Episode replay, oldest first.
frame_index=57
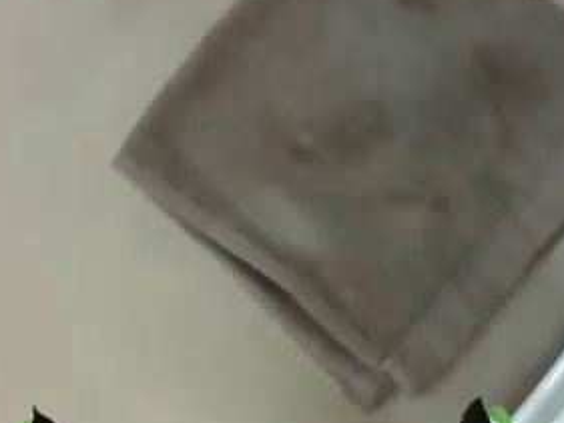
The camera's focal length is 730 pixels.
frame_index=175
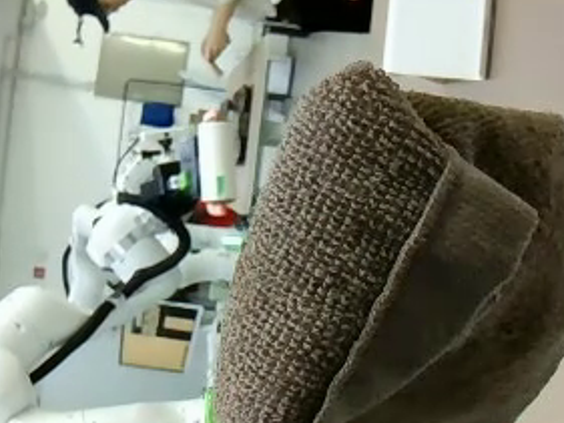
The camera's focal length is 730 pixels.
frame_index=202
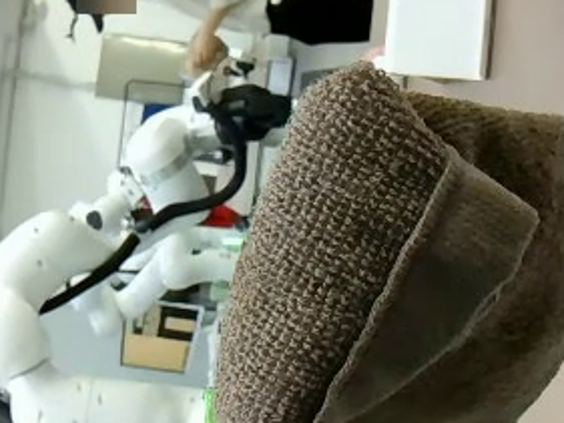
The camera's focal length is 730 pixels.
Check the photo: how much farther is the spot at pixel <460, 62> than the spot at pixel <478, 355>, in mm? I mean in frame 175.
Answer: ~622 mm
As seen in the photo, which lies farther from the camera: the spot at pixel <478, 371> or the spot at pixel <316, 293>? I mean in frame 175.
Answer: The spot at pixel <478, 371>
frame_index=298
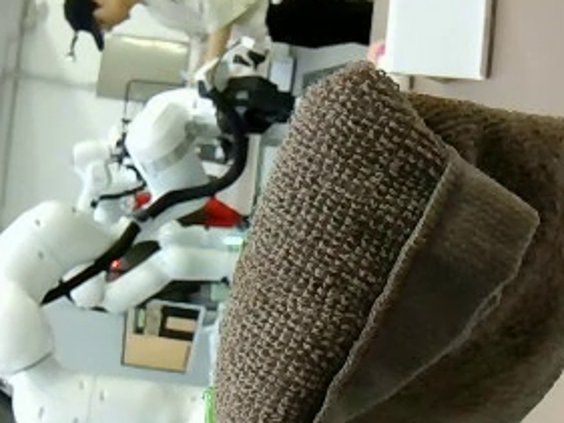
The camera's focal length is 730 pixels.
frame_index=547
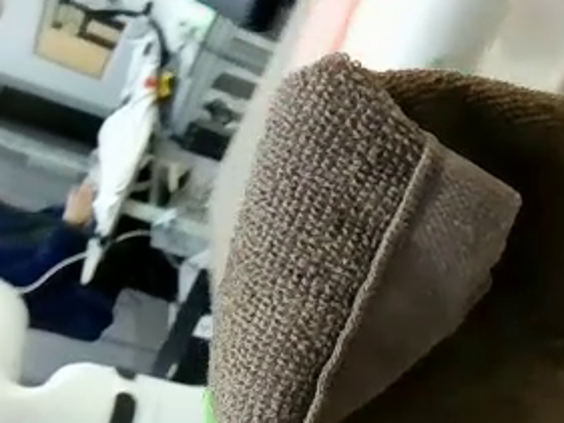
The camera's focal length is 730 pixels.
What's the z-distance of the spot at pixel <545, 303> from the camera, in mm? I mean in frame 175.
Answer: ~149 mm
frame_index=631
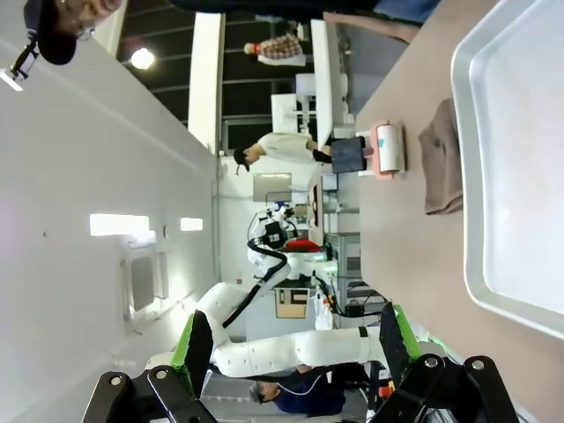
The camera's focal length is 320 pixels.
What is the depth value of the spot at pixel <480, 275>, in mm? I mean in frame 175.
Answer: ~120 mm
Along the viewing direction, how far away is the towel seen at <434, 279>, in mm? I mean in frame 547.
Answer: ~119 mm
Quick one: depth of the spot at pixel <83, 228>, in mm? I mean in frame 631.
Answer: ~2019 mm
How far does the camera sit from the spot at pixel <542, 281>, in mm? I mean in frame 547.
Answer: ~156 mm
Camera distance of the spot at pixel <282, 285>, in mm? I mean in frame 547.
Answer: ~116 mm
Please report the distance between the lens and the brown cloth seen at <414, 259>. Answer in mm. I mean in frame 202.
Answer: ~110 mm
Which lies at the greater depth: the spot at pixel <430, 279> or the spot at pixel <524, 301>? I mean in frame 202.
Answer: The spot at pixel <524, 301>
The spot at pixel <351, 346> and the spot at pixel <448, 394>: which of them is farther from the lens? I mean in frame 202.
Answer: The spot at pixel <448, 394>
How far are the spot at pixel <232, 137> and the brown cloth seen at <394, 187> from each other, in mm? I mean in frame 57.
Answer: ~81 mm
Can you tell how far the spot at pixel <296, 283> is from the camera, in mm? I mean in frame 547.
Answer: ~115 mm
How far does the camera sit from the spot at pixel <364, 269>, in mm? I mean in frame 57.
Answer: ~292 mm
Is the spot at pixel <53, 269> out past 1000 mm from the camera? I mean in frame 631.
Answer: Yes
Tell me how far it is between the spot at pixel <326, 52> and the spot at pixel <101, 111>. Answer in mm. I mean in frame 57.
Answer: ~127 mm
